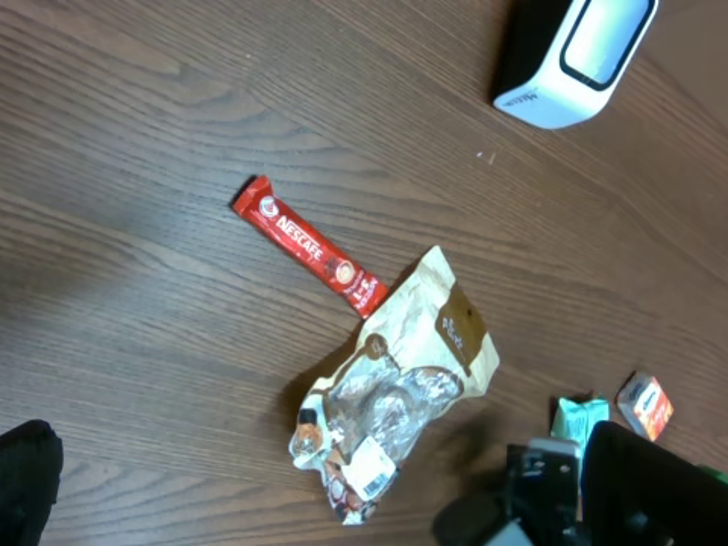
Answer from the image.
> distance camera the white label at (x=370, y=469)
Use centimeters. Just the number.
41.7
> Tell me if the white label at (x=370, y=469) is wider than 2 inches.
Nope
